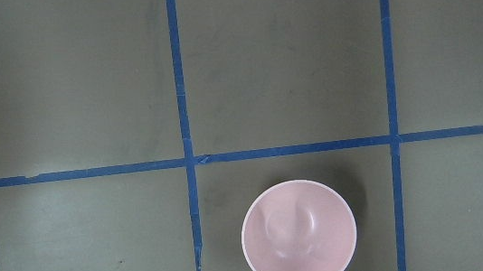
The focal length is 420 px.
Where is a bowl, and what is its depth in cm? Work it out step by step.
Location: (299, 228)
Opposite edges: (241, 236), (355, 236)
Apparent size = 355 - 241 = 114 px
True size ≈ 12.1 cm
Distance from the camera = focal length * true size / apparent size = 420 * 12.1 / 114 = 44.6 cm
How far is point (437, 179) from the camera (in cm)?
48.7
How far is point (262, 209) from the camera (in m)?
0.486
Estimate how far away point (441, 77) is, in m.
0.474
